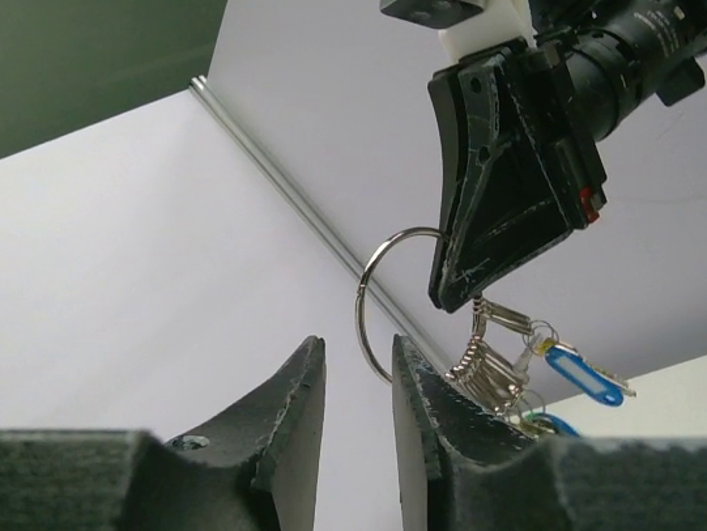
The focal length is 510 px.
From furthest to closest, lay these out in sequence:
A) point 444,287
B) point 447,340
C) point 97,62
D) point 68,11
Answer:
point 97,62, point 68,11, point 447,340, point 444,287

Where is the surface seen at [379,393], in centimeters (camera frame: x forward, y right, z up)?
(98.6, 5.1, -24.8)

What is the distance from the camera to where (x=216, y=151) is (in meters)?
1.039

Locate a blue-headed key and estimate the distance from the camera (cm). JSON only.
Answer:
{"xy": [583, 374], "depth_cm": 26.8}

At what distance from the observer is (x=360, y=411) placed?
0.945 metres

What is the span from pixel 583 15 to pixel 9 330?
775 mm

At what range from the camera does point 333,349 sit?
38.39 inches

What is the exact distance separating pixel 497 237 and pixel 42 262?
2.433 ft

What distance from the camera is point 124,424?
2.399 feet

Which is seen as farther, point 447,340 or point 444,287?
point 447,340

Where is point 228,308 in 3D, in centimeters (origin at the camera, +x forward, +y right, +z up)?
(89.9, -21.9, -7.5)

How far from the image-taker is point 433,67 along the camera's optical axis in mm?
774

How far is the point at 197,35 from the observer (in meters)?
2.127

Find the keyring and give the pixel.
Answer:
(374, 309)

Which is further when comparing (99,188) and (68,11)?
(68,11)

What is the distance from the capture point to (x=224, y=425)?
83mm

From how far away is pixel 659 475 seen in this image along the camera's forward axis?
0.104ft

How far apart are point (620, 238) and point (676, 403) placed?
0.790 feet

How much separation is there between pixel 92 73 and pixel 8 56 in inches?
10.89
